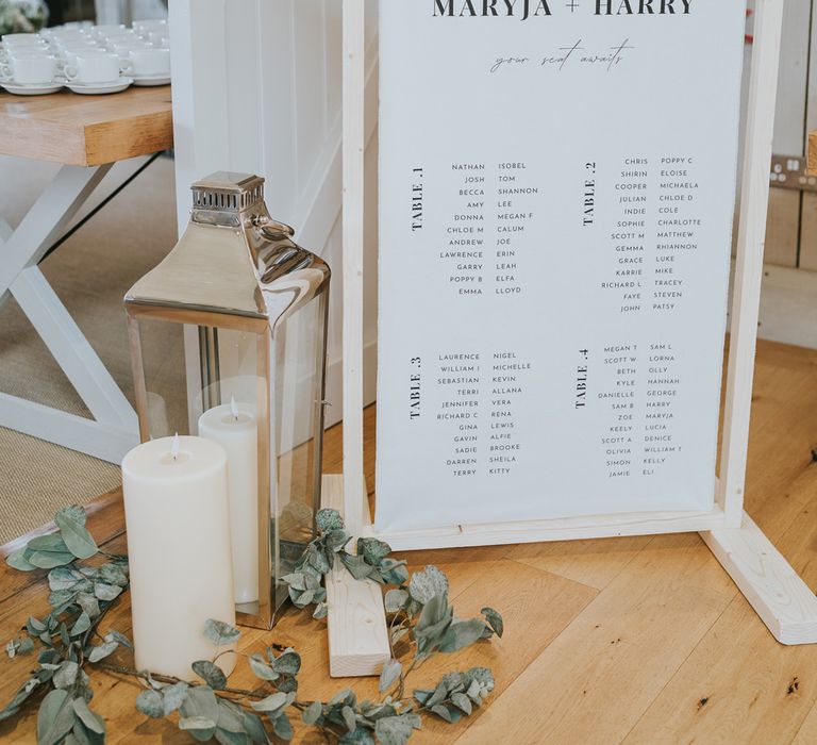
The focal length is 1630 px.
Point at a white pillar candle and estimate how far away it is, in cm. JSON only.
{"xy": [178, 551], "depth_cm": 178.8}
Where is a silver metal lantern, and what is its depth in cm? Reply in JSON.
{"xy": [239, 374], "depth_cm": 191.3}
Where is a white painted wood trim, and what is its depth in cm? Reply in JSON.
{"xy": [551, 528], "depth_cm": 209.8}
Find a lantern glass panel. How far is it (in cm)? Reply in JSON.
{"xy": [299, 420], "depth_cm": 197.7}
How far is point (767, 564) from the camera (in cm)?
206.3
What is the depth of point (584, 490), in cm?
209.2
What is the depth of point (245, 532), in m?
1.945
